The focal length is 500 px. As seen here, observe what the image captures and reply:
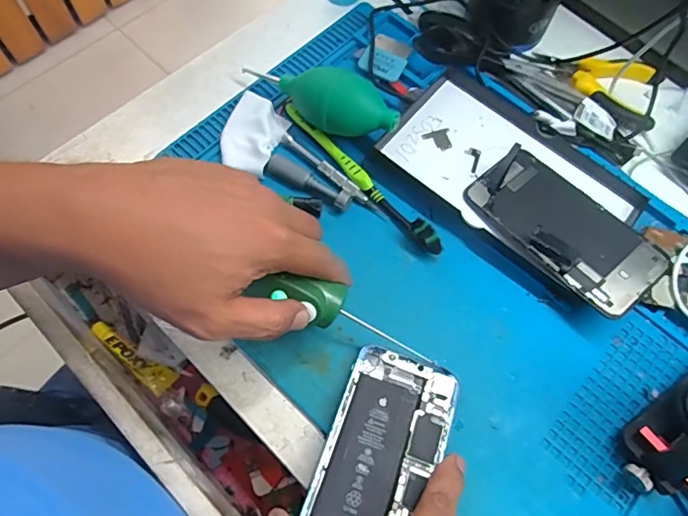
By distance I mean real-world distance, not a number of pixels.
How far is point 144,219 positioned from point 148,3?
1.52 meters

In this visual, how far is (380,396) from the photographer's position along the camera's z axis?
0.34 m

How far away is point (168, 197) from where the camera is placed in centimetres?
25.6

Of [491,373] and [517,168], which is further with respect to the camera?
[517,168]

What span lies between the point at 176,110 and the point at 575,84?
1.177ft

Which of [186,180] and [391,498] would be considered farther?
[391,498]

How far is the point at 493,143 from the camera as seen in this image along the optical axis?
16.61 inches

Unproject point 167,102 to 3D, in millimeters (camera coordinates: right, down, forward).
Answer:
(-155, -136, 440)

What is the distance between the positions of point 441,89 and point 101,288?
367 mm

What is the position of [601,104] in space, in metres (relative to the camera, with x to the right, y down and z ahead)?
(0.232, -0.138, 0.452)

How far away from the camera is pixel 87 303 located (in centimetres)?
47.8

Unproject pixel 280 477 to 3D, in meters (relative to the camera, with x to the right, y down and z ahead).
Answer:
(-0.053, 0.183, 0.420)

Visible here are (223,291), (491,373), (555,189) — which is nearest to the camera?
(223,291)

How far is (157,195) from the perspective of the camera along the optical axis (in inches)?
10.02

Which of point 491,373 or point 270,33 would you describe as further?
point 270,33

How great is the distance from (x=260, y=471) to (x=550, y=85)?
1.398 ft

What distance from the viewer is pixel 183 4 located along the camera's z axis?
1522 mm

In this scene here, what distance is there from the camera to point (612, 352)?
0.37 metres

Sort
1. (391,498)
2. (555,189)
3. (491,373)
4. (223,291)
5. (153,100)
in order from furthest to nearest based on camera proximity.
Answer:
(153,100)
(555,189)
(491,373)
(391,498)
(223,291)

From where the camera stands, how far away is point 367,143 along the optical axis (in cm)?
41.9

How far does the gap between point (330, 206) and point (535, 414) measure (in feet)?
0.70

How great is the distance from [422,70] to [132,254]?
0.33 metres

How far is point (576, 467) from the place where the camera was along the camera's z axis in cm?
33.9
